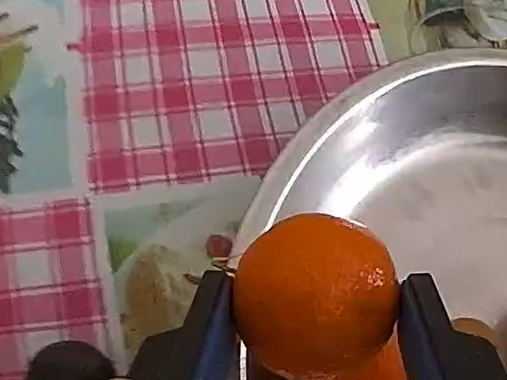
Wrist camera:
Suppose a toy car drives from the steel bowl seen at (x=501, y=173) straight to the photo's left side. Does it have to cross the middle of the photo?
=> yes
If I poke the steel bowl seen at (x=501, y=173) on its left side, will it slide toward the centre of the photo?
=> no
